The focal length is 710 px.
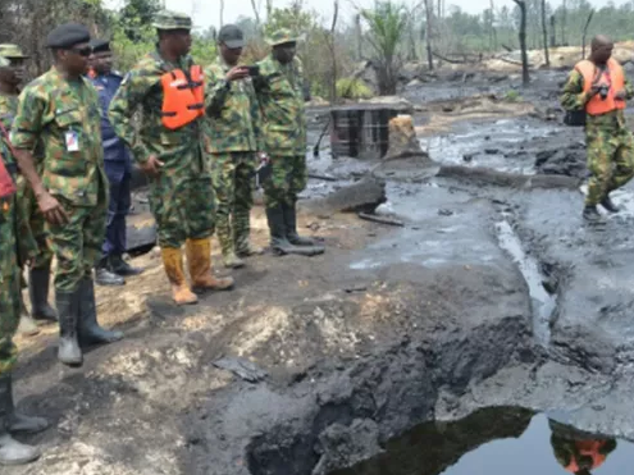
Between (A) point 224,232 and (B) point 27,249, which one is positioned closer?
(B) point 27,249

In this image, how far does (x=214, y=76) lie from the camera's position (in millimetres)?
5083

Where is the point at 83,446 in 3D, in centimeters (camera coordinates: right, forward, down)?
(-108, 322, 97)

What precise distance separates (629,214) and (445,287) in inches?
127

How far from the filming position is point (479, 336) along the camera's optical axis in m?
4.93

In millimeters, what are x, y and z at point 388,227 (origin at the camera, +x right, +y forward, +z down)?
(741, 7448, -107)

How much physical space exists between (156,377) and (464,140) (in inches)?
427

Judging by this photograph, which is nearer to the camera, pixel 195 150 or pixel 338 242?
pixel 195 150

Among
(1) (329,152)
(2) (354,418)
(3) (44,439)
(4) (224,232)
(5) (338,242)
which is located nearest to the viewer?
(3) (44,439)

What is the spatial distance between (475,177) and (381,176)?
4.59 feet

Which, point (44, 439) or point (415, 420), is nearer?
point (44, 439)

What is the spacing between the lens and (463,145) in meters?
13.2

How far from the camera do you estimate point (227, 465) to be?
3482 mm

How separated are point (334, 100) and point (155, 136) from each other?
15791 mm

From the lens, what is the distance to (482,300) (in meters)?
5.29

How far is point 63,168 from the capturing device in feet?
12.3

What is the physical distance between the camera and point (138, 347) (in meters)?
4.07

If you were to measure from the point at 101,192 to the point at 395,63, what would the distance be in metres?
20.5

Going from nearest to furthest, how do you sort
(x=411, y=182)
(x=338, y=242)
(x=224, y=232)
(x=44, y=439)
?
(x=44, y=439)
(x=224, y=232)
(x=338, y=242)
(x=411, y=182)

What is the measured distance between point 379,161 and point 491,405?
699 cm

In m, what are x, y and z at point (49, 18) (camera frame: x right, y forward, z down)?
(-3.84, 9.92, -3.14)

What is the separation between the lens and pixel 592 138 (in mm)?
7073

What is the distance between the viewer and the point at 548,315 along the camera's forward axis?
5.51 m
